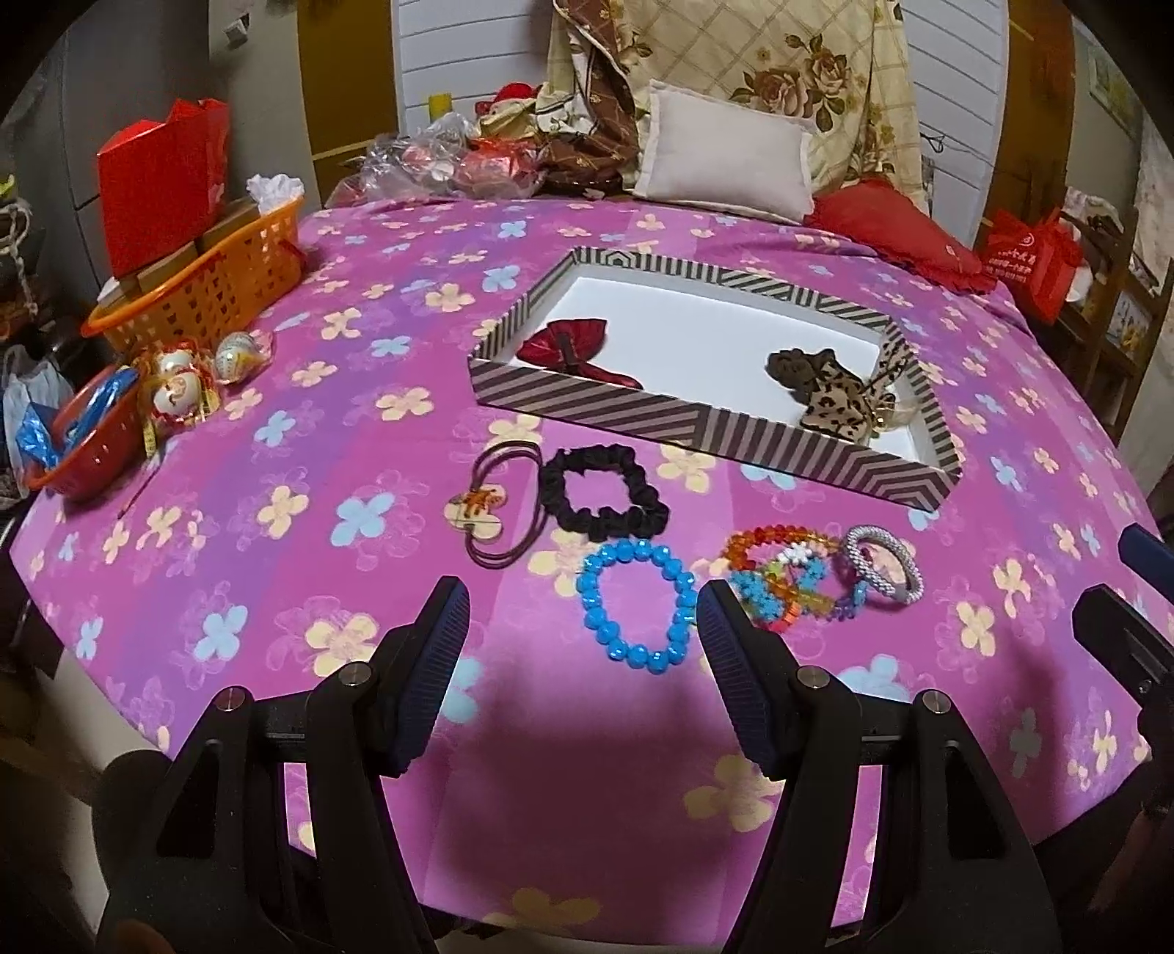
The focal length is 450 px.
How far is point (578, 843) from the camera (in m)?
0.13
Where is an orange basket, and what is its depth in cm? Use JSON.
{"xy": [213, 299], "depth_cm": 34.4}
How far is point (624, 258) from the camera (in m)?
0.41
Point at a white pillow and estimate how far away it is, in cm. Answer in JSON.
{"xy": [711, 153], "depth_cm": 77.8}
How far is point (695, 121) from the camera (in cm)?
78.3
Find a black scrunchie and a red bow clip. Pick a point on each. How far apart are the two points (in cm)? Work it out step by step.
Black scrunchie: at (646, 518), depth ≈ 22.6 cm
Red bow clip: at (564, 346), depth ≈ 31.1 cm
Difference in the image plane ≈ 12.3 cm
Depth difference = 31.1 - 22.6 = 8.5 cm
Total distance = √(difference in the image plane² + depth difference²) = √(12.3² + 8.5²) = 15.0 cm
